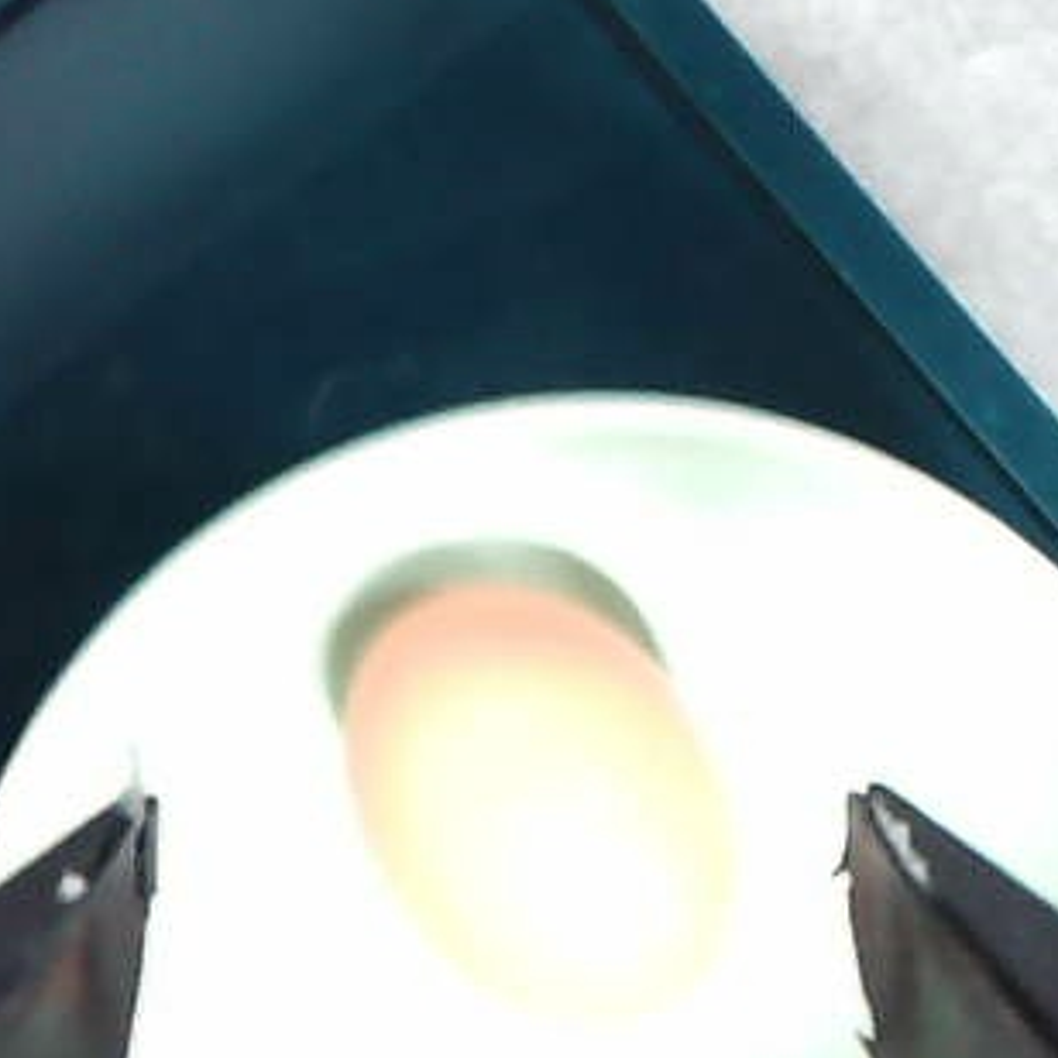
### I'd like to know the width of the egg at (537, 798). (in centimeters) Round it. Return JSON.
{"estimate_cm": 4}

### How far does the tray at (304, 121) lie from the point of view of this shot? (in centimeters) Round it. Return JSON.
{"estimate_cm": 22}

